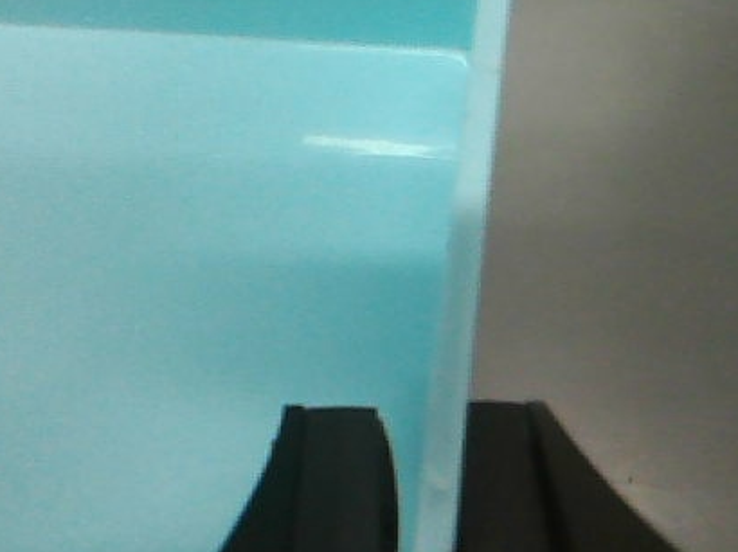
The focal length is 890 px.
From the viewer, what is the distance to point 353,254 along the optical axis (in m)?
0.257

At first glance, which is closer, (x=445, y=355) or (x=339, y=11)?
(x=445, y=355)

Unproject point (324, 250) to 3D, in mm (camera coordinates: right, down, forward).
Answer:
(-13, -7, 262)

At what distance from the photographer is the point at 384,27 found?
0.890 feet

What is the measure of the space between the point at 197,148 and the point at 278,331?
0.265 ft

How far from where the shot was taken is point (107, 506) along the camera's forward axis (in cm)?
20.9

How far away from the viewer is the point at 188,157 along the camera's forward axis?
11.28 inches

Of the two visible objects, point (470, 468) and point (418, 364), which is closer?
point (470, 468)

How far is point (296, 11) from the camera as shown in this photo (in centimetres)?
27.2

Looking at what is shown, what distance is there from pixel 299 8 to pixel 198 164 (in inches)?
2.33

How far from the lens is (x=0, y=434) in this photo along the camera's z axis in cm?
22.6

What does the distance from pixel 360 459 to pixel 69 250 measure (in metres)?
0.197

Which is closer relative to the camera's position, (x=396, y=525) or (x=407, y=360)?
(x=396, y=525)

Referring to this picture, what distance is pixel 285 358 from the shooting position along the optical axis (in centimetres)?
23.7

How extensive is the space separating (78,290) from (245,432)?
75mm

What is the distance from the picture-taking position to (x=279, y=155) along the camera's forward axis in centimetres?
28.4

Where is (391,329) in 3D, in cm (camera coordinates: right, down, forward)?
(0.6, 1.4, 23.9)

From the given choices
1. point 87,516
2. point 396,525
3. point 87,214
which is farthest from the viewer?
point 87,214

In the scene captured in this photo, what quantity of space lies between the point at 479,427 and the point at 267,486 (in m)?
0.025

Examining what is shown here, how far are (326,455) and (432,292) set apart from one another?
0.145m

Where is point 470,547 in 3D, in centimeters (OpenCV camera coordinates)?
(1.0, 2.6, 8.8)

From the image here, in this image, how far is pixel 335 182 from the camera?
273 millimetres

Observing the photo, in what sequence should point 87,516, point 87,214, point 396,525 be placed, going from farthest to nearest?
point 87,214, point 87,516, point 396,525
